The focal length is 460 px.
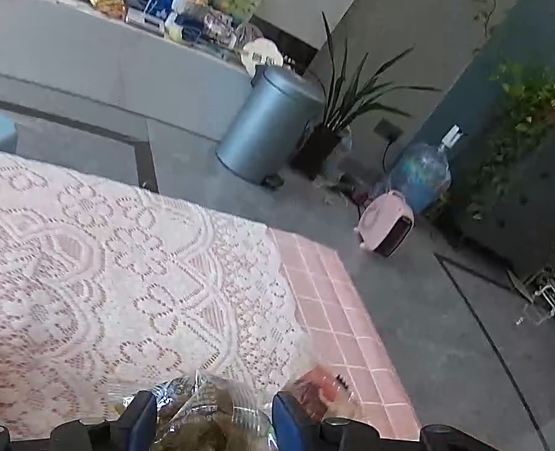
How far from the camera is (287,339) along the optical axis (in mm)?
451

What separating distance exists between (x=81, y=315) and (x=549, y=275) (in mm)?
3990

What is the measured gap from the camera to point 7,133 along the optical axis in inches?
33.88

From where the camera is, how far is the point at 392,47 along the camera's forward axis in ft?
6.72

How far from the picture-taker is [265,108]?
61.81 inches

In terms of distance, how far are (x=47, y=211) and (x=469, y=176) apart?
259.7cm

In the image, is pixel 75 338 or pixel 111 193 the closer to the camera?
pixel 75 338

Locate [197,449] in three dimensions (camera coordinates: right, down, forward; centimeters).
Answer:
(-2.4, 7.0, 13.1)

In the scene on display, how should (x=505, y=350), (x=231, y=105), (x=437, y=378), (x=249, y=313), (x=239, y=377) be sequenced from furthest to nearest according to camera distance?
1. (x=505, y=350)
2. (x=231, y=105)
3. (x=437, y=378)
4. (x=249, y=313)
5. (x=239, y=377)

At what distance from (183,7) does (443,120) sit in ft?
4.99

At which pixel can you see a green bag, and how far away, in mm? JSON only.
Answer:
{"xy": [211, 446], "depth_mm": 132}

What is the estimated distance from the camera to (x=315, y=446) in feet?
0.33

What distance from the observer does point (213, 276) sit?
459 millimetres

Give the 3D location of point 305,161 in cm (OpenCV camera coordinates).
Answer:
(12.5, -28.6, 203.8)

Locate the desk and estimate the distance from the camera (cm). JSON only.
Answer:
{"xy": [93, 275], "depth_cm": 36.6}

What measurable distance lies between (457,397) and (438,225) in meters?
1.50

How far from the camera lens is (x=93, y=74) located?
1460mm

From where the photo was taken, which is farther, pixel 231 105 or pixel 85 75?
pixel 231 105

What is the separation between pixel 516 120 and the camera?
7.676 ft
